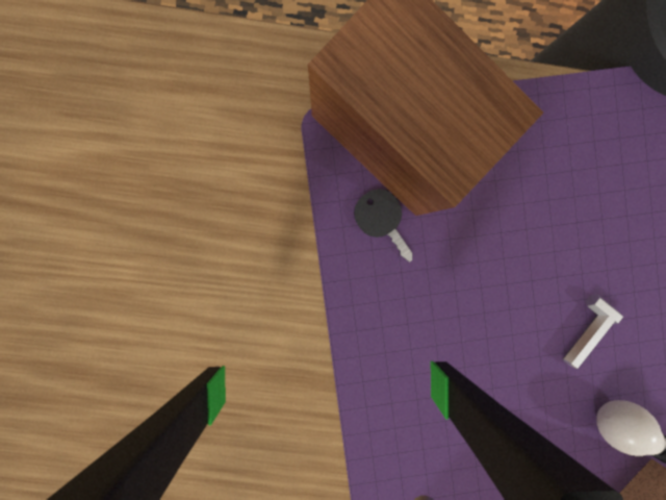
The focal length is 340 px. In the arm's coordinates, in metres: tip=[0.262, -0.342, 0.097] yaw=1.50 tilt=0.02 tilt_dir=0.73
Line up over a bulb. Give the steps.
Bulb: at (631, 429)
Where the gripper would land: (326, 342)
Offset right in the picture ≈ 0.162 m
Offset up in the picture ≈ -0.044 m
Picture right, in the arm's axes = (cos(yaw), sin(yaw)) = (cos(1.50), sin(1.50)) = (0.071, 0.997)
Picture up, in the arm's axes = (-sin(yaw), cos(yaw)) = (-0.997, 0.071)
Move = offset right × picture right + offset up × picture up = 0.162 × (0.071, 0.997) + (-0.044) × (-0.997, 0.071) = (0.055, 0.158) m
Target = tip + move = (0.262, -0.342) + (0.055, 0.158) = (0.317, -0.184) m
Length of the move = √(0.055² + 0.158²) = 0.167 m
Lined up to begin with (within 0.02 m)? 0.167 ≥ 0.02, so no
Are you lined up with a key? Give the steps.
Key: at (381, 218)
Where the gripper would land: (326, 342)
Offset right in the picture ≈ 0.032 m
Offset up in the picture ≈ 0.072 m
Picture right, in the arm's axes = (cos(yaw), sin(yaw)) = (cos(1.50), sin(1.50)) = (0.071, 0.997)
Picture up, in the arm's axes = (-sin(yaw), cos(yaw)) = (-0.997, 0.071)
Move = offset right × picture right + offset up × picture up = 0.032 × (0.071, 0.997) + 0.072 × (-0.997, 0.071) = (-0.070, 0.037) m
Target = tip + move = (0.262, -0.342) + (-0.070, 0.037) = (0.192, -0.305) m
Length of the move = √((-0.070)² + 0.037²) = 0.079 m
Lined up (within 0.02 m)? 0.079 ≥ 0.02, so no
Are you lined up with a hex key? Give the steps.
Hex key: at (592, 330)
Where the gripper would land: (326, 342)
Offset right in the picture ≈ 0.155 m
Offset up in the picture ≈ 0.005 m
Picture right, in the arm's axes = (cos(yaw), sin(yaw)) = (cos(1.50), sin(1.50)) = (0.071, 0.997)
Picture up, in the arm's axes = (-sin(yaw), cos(yaw)) = (-0.997, 0.071)
Move = offset right × picture right + offset up × picture up = 0.155 × (0.071, 0.997) + 0.005 × (-0.997, 0.071) = (0.006, 0.155) m
Target = tip + move = (0.262, -0.342) + (0.006, 0.155) = (0.268, -0.187) m
Length of the move = √(0.006² + 0.155²) = 0.155 m
Lined up (within 0.02 m)? 0.155 ≥ 0.02, so no
